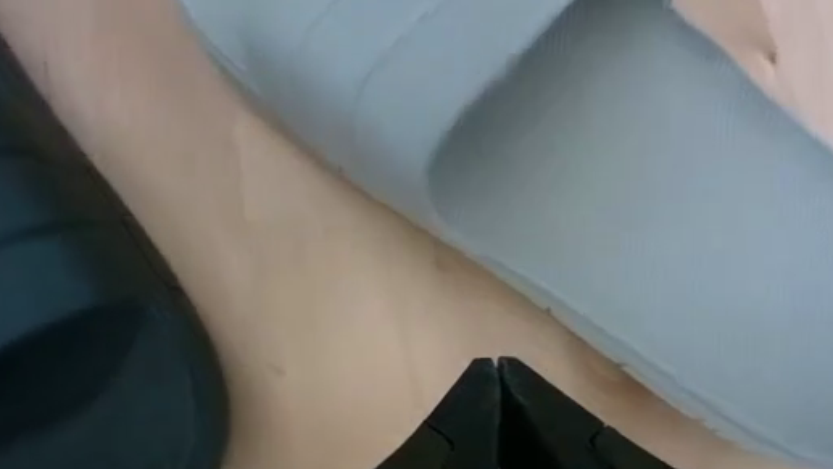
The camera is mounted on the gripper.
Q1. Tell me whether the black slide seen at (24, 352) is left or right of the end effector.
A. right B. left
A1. B

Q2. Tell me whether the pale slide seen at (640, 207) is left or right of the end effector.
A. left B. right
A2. B

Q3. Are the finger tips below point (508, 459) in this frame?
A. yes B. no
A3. B

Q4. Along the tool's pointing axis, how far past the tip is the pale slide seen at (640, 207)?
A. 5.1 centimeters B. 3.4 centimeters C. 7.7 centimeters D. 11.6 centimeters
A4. C

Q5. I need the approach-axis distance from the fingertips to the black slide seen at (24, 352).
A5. 1.7 centimeters

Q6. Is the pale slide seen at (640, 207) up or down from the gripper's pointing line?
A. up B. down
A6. A

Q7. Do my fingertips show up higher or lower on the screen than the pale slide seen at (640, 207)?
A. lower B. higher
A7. A

